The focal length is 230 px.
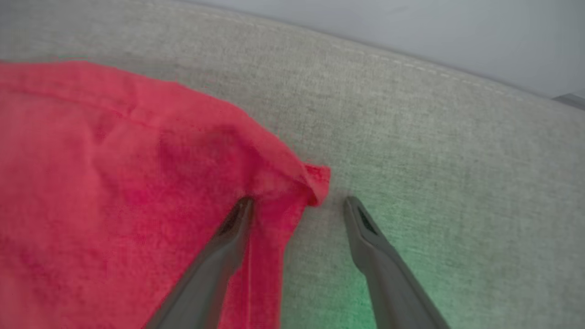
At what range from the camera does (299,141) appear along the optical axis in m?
0.119

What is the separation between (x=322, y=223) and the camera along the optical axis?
11.1 centimetres

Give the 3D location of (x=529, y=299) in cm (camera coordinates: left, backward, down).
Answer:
(-12.2, -10.9, 7.1)

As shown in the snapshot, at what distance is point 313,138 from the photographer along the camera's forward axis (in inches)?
4.67

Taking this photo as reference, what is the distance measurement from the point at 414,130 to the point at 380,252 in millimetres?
76

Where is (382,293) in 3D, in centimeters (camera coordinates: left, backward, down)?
(-2.7, -6.7, 3.9)

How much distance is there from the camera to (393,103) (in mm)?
125

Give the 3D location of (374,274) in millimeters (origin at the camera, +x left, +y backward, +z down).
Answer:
(-27, -74, 37)

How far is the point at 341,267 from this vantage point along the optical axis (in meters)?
0.105

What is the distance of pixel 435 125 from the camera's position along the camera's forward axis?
4.86 inches

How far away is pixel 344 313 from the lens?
10.5cm

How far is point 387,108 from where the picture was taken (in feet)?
0.410

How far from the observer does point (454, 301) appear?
0.107 meters
